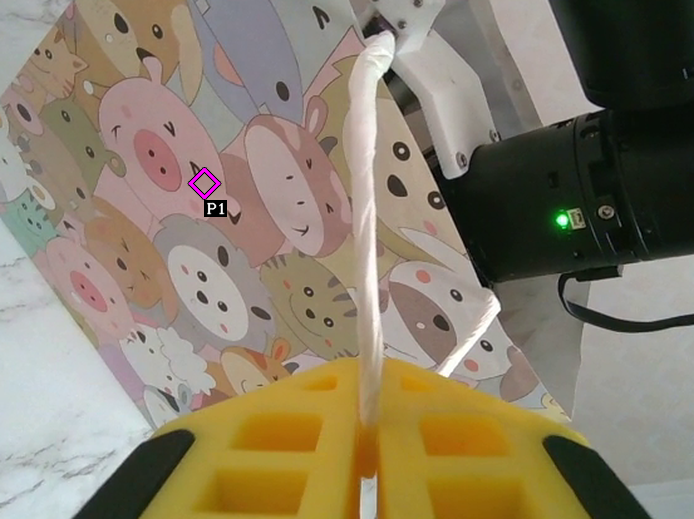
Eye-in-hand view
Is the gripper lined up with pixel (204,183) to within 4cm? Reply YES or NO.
NO.
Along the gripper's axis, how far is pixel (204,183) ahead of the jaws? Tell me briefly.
Approximately 10.8cm.
